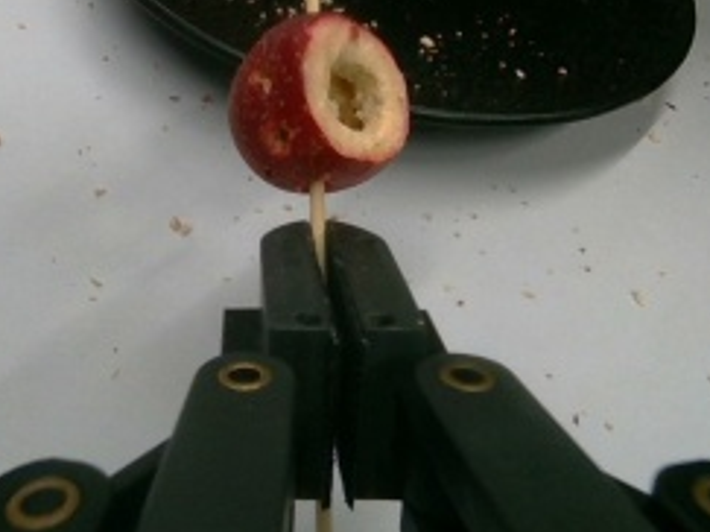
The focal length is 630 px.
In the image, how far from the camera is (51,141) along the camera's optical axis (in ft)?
0.497

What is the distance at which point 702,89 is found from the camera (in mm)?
239

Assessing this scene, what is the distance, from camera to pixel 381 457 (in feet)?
0.260

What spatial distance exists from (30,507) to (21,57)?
153 mm

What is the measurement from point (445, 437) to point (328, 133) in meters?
0.040

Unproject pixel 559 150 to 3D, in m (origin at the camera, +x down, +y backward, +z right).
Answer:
(-0.035, -0.200, 0.060)

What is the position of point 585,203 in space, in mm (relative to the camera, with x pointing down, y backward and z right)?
(-18, -190, 63)

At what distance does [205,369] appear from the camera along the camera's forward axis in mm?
70

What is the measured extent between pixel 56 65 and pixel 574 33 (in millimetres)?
163

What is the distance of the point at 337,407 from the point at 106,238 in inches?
3.30

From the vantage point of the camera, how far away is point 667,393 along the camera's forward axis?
0.159 metres

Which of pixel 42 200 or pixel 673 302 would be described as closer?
pixel 42 200

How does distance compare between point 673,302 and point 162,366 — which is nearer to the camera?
point 162,366

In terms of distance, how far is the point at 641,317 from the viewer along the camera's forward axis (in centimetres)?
17.0

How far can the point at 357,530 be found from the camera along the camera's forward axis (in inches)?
4.47

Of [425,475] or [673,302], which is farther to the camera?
[673,302]

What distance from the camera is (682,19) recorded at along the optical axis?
22.0 centimetres

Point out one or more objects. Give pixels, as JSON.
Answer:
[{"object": "thin wooden skewer", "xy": [317, 223]}]
